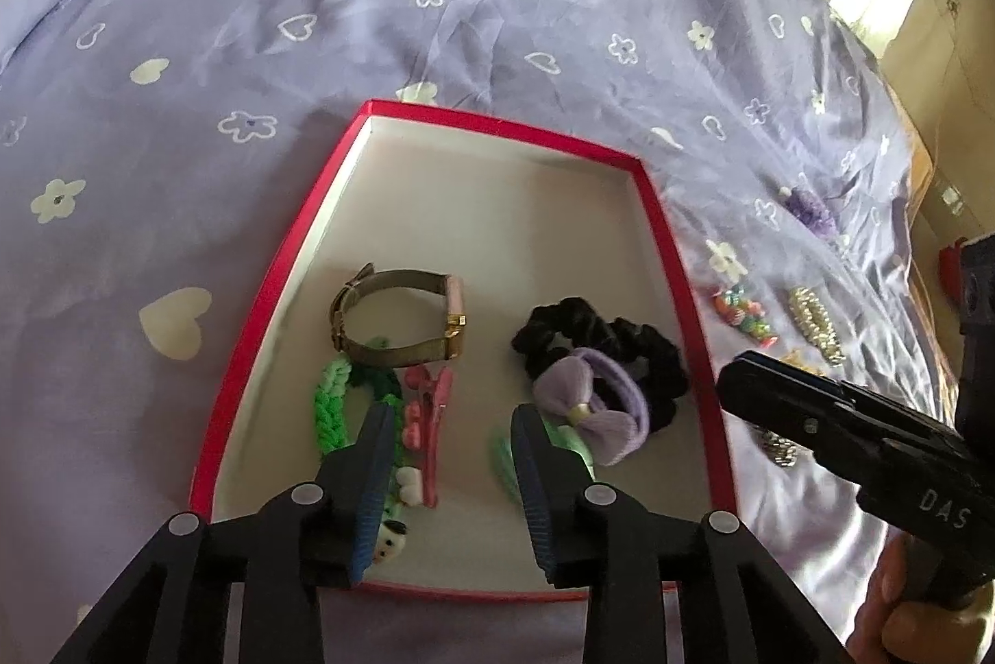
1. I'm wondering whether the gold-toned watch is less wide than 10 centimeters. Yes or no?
yes
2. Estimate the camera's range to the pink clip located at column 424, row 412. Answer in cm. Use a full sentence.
The range from the camera to the pink clip located at column 424, row 412 is 15.9 centimeters.
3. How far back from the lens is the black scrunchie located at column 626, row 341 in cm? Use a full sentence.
The camera is separated from the black scrunchie located at column 626, row 341 by 19.4 centimeters.
